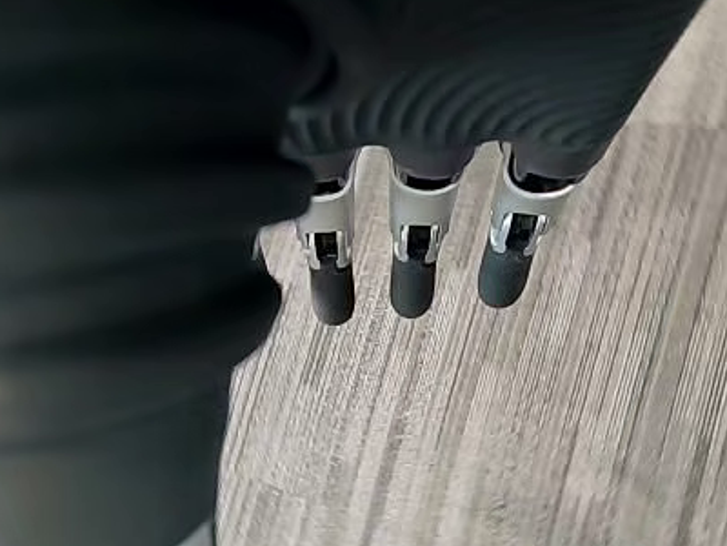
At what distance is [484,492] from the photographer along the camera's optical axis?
0.58m

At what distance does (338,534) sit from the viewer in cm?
63.1

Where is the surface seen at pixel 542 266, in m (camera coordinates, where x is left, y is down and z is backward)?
(-0.203, -0.006, -0.626)

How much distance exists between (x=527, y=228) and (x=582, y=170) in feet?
0.12

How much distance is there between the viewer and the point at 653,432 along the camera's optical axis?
1.770 feet

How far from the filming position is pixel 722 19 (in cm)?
62.4

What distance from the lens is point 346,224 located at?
153mm

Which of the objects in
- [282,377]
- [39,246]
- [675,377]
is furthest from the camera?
[282,377]

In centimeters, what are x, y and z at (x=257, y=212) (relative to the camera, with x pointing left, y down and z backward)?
(1.2, -0.6, -6.2)

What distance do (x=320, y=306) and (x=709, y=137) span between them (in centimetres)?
58.0

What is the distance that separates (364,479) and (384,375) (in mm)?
129

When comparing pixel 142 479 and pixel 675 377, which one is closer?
pixel 142 479

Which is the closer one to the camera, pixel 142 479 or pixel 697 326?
pixel 142 479

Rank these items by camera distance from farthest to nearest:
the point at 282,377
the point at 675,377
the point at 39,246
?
1. the point at 282,377
2. the point at 675,377
3. the point at 39,246

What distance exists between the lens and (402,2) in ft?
0.20

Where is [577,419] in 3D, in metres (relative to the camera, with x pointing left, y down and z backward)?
(-0.230, 0.157, -0.569)

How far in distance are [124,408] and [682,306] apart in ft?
2.03

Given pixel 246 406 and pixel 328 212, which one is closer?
pixel 328 212

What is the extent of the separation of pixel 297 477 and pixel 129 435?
66.5 centimetres

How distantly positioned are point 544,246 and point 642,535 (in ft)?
1.06

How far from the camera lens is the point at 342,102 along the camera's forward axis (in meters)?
0.07

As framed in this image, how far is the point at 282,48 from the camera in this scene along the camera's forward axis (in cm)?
5.6

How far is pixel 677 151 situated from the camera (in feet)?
1.99
